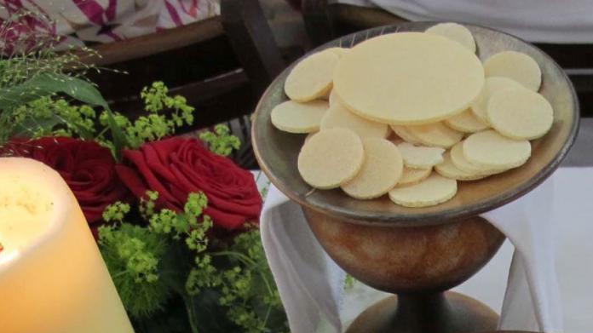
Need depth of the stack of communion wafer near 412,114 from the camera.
62.1 cm
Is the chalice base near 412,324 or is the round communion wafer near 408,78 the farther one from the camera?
The chalice base
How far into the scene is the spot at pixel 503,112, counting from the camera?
62.3 cm
